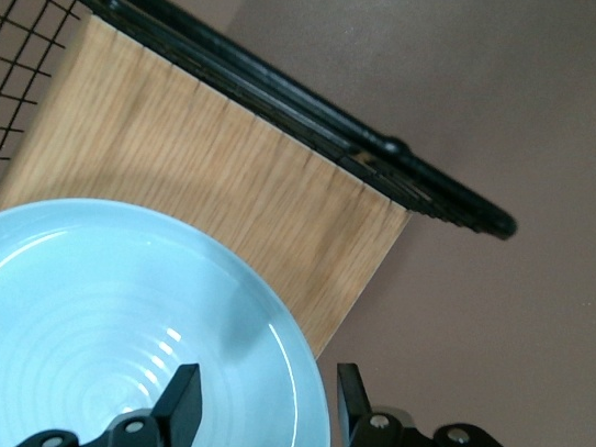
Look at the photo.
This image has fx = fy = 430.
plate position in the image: <85, 327>
